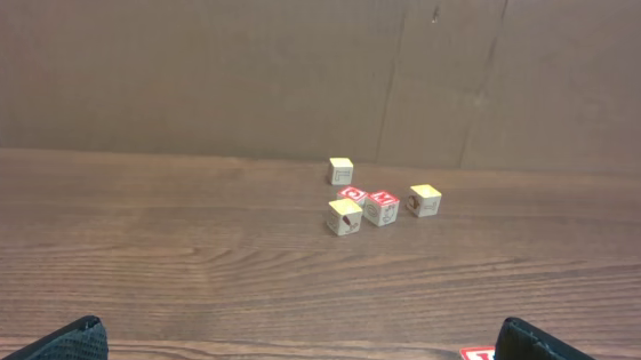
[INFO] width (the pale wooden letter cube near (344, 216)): 3.9 centimeters
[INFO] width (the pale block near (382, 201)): 4.0 centimeters
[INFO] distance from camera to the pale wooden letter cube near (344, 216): 42.3 centimeters
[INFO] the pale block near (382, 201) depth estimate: 45.1 centimeters
